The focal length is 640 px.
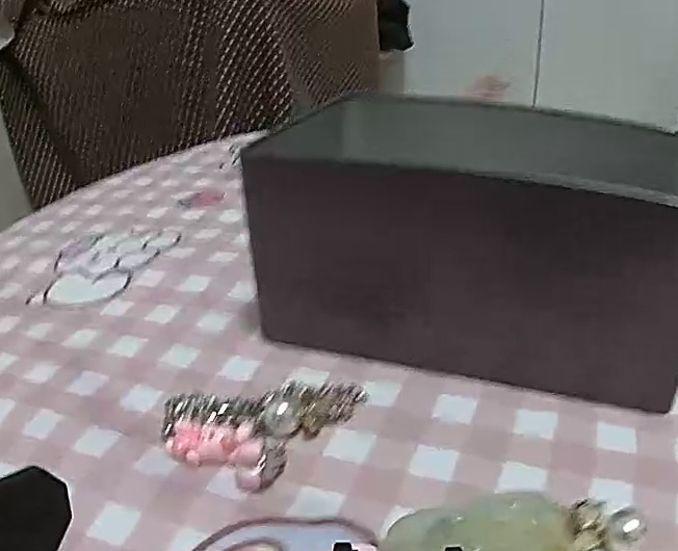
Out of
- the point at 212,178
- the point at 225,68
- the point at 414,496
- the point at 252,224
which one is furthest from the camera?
the point at 225,68

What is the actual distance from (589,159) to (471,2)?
1.361m

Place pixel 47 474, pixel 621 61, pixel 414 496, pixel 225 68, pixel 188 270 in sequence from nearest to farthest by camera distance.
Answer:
1. pixel 47 474
2. pixel 414 496
3. pixel 188 270
4. pixel 225 68
5. pixel 621 61

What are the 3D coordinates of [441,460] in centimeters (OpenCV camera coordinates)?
(2.8, 4.9, 16.6)

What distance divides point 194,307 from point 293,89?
2.216 feet

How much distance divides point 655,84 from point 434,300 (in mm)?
1515

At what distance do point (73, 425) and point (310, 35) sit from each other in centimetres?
84.7

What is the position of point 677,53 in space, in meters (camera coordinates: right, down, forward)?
(0.802, -0.586, 1.362)

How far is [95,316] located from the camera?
253mm

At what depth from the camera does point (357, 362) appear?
0.211 meters

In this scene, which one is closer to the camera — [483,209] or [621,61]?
[483,209]

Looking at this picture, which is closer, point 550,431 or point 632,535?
point 632,535

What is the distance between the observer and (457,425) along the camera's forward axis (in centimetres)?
17.9

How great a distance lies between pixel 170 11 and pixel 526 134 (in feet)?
2.389

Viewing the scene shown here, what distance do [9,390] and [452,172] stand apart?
0.169 meters

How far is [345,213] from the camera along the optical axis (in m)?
0.189

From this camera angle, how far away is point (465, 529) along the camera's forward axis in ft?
0.437

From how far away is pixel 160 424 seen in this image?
0.615 feet

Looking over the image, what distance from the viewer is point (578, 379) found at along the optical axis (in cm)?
18.2

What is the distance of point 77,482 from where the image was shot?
0.544 feet

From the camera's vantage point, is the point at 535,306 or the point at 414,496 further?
the point at 535,306

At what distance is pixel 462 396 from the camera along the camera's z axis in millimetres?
191

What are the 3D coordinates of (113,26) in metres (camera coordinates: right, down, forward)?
(-0.327, -0.375, 0.853)
